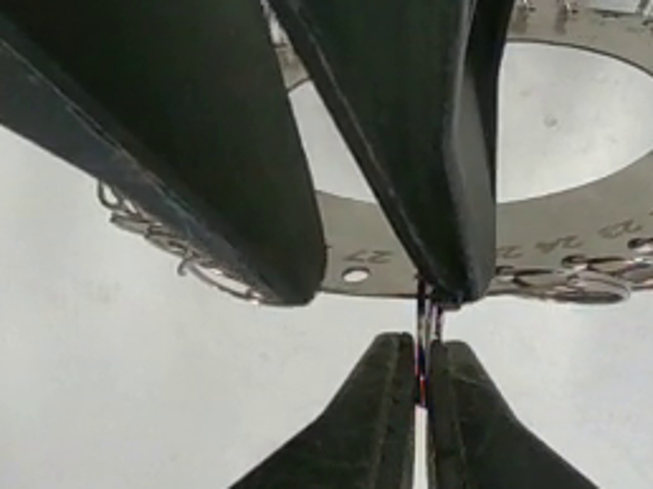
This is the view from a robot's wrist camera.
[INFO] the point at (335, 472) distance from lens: 3.6 inches
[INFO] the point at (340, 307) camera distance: 14.9 inches
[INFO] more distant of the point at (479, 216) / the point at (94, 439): the point at (94, 439)
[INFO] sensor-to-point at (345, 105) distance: 3.6 inches
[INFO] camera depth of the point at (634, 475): 15.6 inches
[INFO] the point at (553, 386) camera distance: 15.0 inches
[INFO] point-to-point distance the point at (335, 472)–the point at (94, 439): 14.3 inches
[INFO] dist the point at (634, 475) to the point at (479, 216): 12.4 inches
